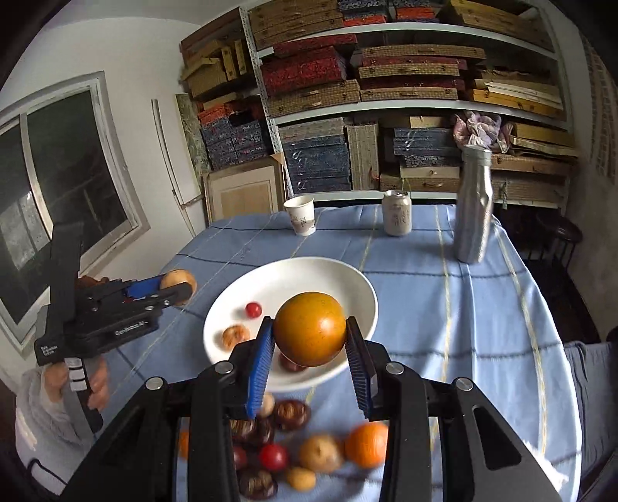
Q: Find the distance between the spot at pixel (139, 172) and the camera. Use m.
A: 1.12 m
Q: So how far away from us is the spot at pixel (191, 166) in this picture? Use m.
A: 1.47 m
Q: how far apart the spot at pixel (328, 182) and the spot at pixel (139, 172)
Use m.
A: 1.21 m
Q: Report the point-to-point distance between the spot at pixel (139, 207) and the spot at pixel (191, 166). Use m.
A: 0.50 m
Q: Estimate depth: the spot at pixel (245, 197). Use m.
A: 1.47 m
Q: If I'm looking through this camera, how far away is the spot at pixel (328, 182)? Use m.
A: 1.40 m
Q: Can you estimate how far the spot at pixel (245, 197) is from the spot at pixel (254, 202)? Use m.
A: 0.07 m
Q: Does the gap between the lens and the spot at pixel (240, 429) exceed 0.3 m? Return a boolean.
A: false
